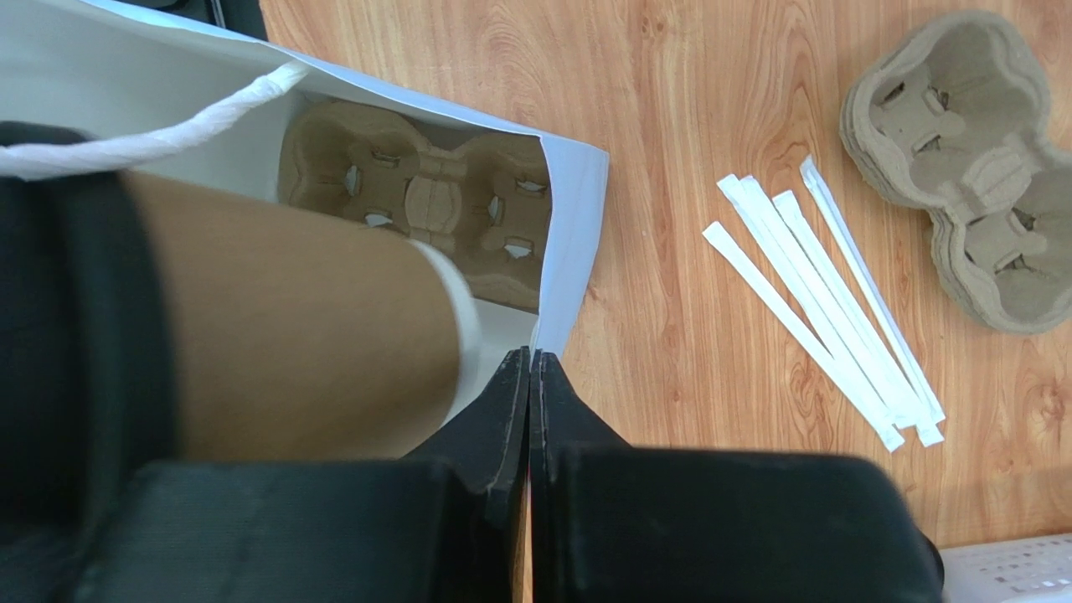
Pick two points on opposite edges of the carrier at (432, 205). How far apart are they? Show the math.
Physical size ≈ 18.1 cm
Edges: (280, 176), (547, 227)
Size in the image = √((547 - 280)² + (227 - 176)²) = 272 px
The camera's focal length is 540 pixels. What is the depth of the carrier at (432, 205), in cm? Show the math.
Depth = focal length × physical size / size in the image = 540 × 18.1 / 272 = 35.9 cm
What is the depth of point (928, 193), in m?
0.343
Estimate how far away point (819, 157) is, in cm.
39.5
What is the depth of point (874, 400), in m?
0.426
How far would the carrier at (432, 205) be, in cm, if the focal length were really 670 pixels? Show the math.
Depth = focal length × physical size / size in the image = 670 × 18.1 / 272 = 44.6 cm
